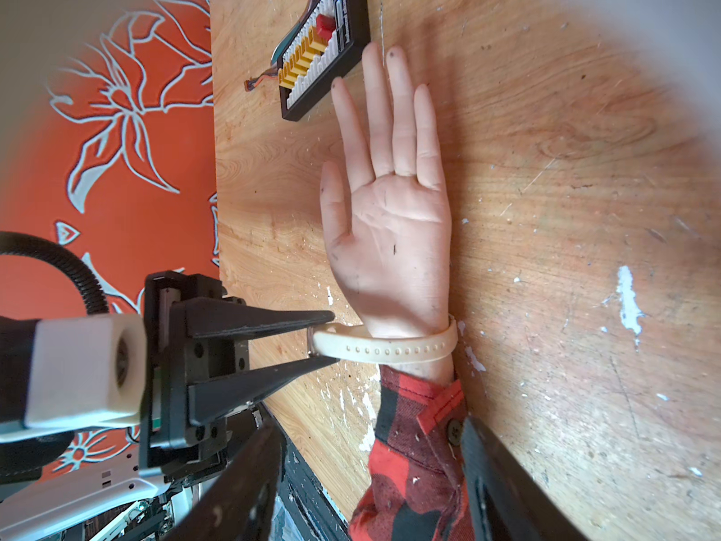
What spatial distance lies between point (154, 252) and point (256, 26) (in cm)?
47.8

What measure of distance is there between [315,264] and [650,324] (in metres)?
0.296

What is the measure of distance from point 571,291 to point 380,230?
0.373ft

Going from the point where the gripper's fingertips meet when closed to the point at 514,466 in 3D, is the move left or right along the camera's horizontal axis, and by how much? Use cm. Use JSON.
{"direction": "right", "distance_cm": 3.3}

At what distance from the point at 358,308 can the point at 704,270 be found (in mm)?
170

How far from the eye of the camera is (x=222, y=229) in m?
0.681

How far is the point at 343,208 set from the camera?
22.6 centimetres

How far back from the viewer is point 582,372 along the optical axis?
0.492ft

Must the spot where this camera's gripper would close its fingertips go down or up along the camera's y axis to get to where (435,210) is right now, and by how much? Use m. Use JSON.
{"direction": "up", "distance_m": 0.084}

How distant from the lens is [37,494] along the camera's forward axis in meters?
0.361

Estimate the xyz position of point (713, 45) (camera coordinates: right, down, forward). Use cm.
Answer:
(13.2, -7.8, 10.7)

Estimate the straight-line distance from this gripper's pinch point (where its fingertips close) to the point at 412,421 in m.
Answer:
0.105

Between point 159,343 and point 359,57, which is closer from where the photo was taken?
point 159,343

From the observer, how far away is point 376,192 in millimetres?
206

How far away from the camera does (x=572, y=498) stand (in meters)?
0.159

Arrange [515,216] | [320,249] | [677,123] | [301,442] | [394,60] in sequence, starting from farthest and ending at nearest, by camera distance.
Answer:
[301,442] → [320,249] → [394,60] → [515,216] → [677,123]

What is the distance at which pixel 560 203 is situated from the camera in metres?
0.151

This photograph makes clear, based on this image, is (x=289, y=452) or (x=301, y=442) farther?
(x=289, y=452)

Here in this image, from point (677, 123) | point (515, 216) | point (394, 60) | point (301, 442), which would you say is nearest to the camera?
point (677, 123)

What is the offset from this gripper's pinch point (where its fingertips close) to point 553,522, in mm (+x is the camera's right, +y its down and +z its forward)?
(33, -3, -38)

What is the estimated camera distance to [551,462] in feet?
0.544

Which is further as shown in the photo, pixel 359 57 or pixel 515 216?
pixel 359 57

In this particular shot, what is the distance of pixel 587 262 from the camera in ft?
0.472

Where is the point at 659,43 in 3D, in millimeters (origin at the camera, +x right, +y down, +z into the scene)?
(123, -87, 118)

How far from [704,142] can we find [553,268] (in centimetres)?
7.1

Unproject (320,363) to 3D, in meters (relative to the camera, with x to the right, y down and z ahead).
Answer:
(-0.027, 0.059, 0.209)

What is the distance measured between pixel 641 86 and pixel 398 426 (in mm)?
205
